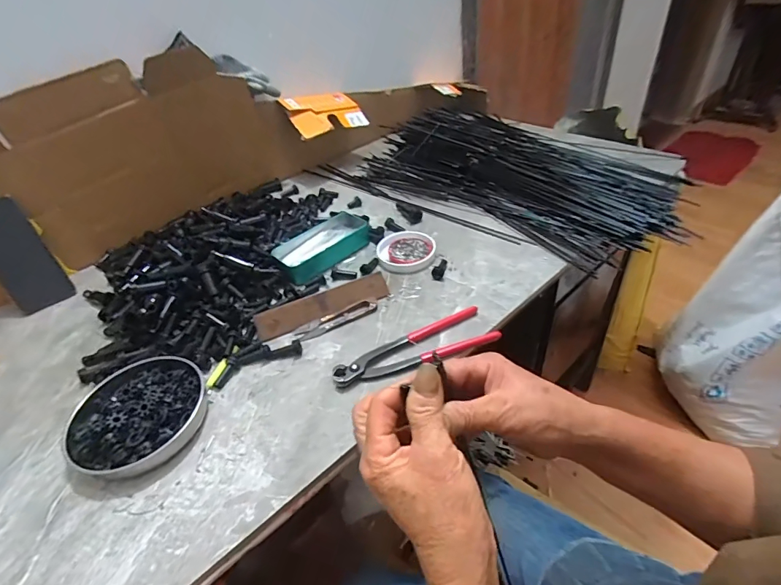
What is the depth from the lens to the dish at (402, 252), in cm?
64.1
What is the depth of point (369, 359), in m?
0.48
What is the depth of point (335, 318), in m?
0.55
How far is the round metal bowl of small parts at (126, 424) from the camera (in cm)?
45.1
